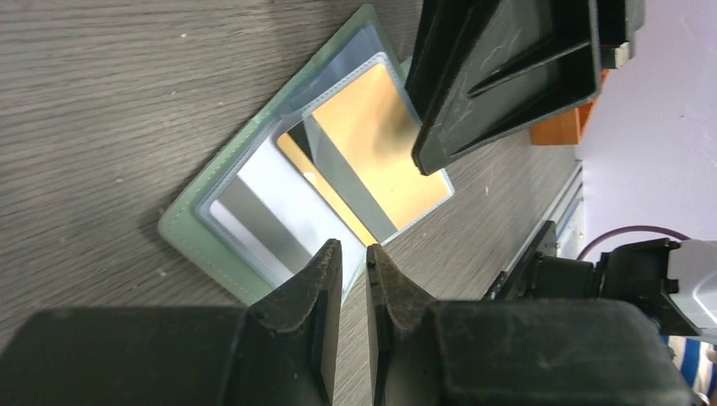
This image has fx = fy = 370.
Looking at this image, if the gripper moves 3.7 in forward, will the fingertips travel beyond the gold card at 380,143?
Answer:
Yes.
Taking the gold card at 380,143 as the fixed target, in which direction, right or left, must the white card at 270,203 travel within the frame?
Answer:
Right.
